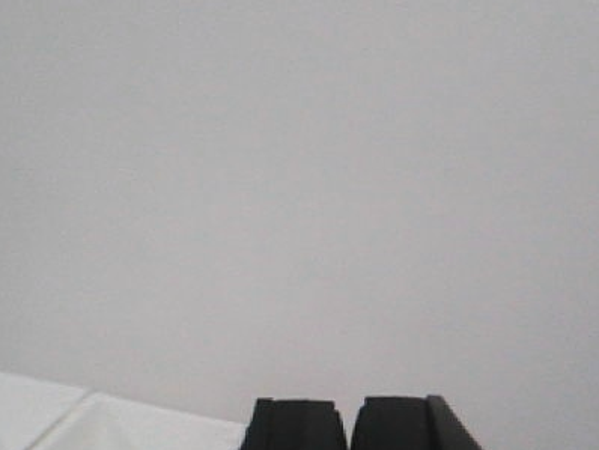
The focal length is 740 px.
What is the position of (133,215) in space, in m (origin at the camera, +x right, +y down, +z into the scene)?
(-0.165, -0.008, 0.752)

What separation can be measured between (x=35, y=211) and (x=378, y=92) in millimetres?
367

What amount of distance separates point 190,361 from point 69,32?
1.130 ft

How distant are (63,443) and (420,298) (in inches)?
13.83

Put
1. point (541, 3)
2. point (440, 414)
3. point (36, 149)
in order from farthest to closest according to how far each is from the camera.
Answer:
point (36, 149)
point (541, 3)
point (440, 414)

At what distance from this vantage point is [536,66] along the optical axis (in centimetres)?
65.3

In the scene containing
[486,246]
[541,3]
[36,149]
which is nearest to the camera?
[541,3]

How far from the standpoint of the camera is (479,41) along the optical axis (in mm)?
658

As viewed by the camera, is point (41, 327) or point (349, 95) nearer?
point (349, 95)

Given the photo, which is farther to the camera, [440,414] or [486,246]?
[486,246]

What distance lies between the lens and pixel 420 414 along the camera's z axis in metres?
0.10

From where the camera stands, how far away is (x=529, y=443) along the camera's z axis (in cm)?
72.0

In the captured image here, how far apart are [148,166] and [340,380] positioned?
0.29 m

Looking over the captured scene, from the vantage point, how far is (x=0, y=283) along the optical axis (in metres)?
0.80

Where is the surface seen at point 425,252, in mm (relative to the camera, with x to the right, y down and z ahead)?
(121, 26, 704)

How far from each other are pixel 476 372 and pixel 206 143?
34.6cm

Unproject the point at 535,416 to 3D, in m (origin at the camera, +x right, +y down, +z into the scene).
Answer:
(0.233, 0.190, 0.714)

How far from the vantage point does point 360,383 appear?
29.23 inches

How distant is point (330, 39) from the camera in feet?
2.24

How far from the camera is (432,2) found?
660 mm

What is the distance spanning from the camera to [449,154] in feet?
2.24

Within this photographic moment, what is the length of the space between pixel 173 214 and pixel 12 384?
9.10 inches

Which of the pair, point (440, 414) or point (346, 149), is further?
point (346, 149)
